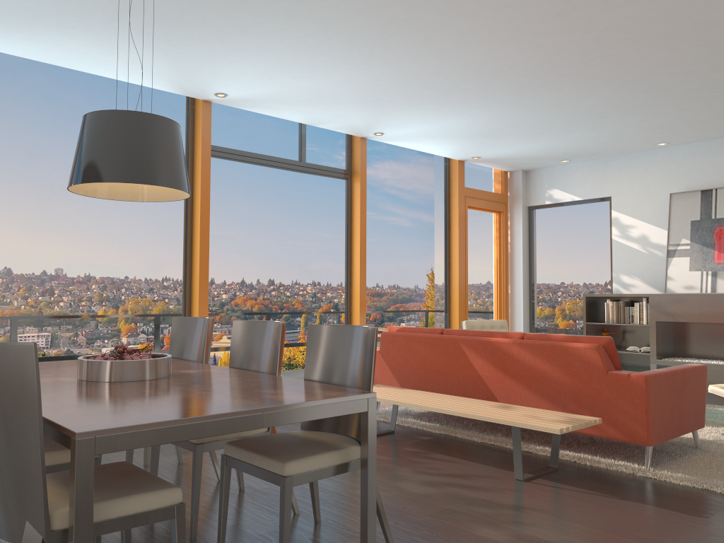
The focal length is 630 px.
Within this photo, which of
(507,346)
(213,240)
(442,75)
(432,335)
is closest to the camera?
(507,346)

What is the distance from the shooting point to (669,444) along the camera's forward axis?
14.9 ft

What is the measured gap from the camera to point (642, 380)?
12.6 feet

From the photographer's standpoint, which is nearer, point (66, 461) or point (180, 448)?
point (66, 461)

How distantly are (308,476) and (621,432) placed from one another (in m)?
2.44

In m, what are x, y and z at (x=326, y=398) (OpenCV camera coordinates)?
(-0.14, 0.51, 2.40)

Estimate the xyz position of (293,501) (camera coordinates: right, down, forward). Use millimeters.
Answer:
(-345, 1192, 3172)

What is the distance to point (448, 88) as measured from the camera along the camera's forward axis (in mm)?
6144

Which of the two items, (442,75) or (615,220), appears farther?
(615,220)

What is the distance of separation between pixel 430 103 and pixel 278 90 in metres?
1.60

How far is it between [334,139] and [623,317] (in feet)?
14.6

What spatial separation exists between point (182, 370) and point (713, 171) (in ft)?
24.4

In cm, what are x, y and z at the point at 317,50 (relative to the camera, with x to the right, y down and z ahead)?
(-37, -179, 521)

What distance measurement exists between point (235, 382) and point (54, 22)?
11.3ft

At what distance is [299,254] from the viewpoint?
754cm

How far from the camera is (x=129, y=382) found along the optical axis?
2.83m

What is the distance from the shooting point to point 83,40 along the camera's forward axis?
5.03 metres

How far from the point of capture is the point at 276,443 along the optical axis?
265cm

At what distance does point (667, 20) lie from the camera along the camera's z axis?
4626 millimetres

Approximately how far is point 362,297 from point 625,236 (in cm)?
392

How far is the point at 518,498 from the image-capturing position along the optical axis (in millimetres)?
3445

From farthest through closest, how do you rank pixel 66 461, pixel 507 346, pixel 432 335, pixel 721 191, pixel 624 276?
1. pixel 624 276
2. pixel 721 191
3. pixel 432 335
4. pixel 507 346
5. pixel 66 461

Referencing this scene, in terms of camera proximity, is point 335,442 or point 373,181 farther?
point 373,181
